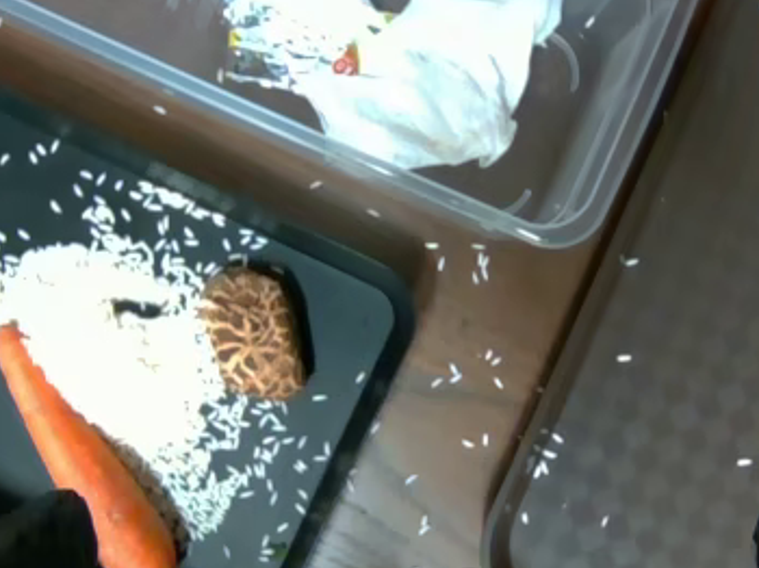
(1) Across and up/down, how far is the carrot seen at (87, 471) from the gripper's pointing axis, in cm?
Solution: Go 15 centimetres to the left and 14 centimetres down.
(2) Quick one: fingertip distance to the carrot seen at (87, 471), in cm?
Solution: Close to 27 centimetres.
